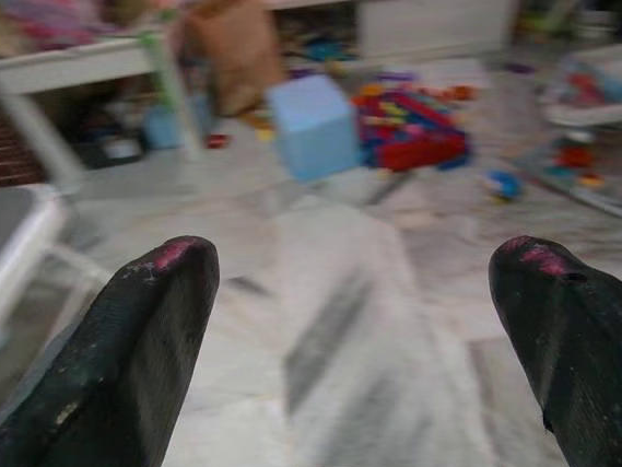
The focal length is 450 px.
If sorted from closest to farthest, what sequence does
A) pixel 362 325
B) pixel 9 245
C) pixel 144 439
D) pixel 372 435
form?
pixel 144 439 < pixel 9 245 < pixel 372 435 < pixel 362 325

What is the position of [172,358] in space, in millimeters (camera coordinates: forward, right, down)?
(77, -24, 21)

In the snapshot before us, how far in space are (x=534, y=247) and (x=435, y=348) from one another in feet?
2.90

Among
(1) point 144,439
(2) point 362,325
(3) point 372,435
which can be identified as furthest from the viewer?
(2) point 362,325

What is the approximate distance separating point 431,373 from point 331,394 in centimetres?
20.2

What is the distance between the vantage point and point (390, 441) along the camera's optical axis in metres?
0.81

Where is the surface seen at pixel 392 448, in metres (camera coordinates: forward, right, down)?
(0.797, 0.148, 0.390)

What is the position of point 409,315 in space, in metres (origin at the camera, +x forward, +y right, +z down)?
(0.970, 0.216, 0.180)

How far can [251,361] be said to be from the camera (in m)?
0.95

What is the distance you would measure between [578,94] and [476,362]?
742 millimetres

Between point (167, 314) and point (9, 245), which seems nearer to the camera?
point (167, 314)

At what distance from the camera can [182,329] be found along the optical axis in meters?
0.08

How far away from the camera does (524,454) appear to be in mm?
761

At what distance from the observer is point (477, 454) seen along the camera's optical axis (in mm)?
772

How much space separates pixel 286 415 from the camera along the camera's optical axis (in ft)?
2.84

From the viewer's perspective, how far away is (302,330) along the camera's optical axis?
38.72 inches

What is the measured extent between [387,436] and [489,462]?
0.588 ft

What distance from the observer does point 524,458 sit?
75.7cm

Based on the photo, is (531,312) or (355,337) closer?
(531,312)

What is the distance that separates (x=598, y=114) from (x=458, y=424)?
748 millimetres

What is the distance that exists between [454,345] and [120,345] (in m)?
0.93

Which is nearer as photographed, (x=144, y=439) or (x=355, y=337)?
(x=144, y=439)

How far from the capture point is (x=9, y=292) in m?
0.63
